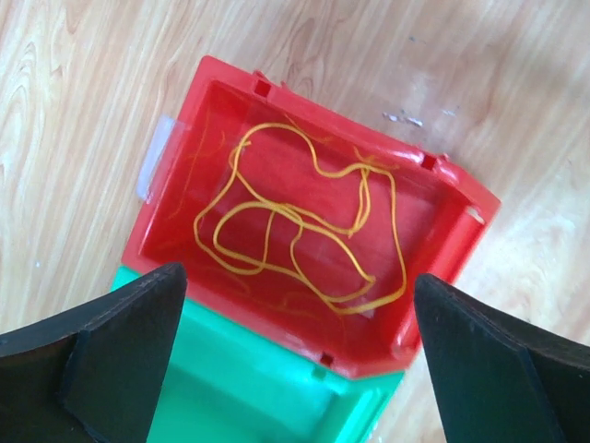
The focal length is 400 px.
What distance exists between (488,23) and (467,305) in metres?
0.218

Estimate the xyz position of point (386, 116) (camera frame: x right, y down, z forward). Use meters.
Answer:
(0.061, -0.069, 0.263)

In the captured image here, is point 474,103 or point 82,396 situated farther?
point 474,103

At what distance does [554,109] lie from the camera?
0.814 feet

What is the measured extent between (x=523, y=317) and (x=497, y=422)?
0.217 m

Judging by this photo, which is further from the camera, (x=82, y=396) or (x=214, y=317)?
(x=214, y=317)

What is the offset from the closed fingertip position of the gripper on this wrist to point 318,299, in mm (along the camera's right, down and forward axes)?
(15, 32, 118)

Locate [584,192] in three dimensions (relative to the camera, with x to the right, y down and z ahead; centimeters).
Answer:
(18.7, -1.9, 25.2)

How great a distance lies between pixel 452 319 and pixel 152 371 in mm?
89

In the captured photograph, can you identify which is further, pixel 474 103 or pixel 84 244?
pixel 84 244

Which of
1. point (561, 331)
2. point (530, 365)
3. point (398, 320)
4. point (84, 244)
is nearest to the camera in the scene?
point (530, 365)

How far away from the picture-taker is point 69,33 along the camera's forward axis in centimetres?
28.5

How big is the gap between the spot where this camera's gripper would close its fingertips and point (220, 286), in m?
0.086

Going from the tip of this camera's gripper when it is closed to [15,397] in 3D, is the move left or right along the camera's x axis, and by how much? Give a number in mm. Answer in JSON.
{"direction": "left", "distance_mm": 45}

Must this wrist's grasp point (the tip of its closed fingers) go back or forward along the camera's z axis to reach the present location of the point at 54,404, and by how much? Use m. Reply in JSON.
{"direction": "back", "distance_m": 0.077}

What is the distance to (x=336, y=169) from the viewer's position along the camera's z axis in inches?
10.54

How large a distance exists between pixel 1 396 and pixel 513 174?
0.910ft

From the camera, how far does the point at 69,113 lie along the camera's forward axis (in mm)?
294

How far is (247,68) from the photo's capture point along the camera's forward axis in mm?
271

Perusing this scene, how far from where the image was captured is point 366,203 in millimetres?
269

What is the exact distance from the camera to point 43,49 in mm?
289

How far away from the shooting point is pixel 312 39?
0.263m

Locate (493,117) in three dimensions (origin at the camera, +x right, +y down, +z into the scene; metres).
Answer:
(0.128, -0.067, 0.254)

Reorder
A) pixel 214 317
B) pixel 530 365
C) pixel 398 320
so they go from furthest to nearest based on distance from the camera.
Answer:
1. pixel 398 320
2. pixel 214 317
3. pixel 530 365

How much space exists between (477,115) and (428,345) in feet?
0.602

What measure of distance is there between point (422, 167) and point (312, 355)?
0.362ft

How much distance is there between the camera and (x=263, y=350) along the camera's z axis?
0.699 feet
